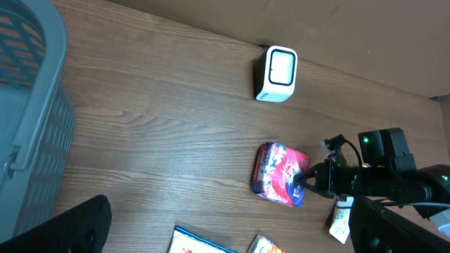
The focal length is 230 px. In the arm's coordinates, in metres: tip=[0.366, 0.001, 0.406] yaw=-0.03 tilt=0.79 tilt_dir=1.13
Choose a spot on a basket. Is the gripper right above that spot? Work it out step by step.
Basket: pixel (36, 109)
Spot straight below the gripper: (149, 189)
Error right in the image ≈ -0.121 m
Error up in the image ≈ 0.072 m
Image right, in the arm's axes = (cos(yaw), sin(yaw)) = (cos(-0.03), sin(-0.03)) = (1.000, -0.030)
Image up, in the arm's axes = (-sin(yaw), cos(yaw)) = (0.030, 1.000)
Move = error right × image right + error up × image up = -0.121 × (1.000, -0.030) + 0.072 × (0.030, 1.000) = (-0.119, 0.076) m
Goal = tip + move = (0.366, 0.001) + (-0.119, 0.076) = (0.247, 0.077) m
Length of the move = √((-0.119)² + 0.076²) = 0.141 m
Lined up (within 0.02 m)? 0.141 ≥ 0.02, so no
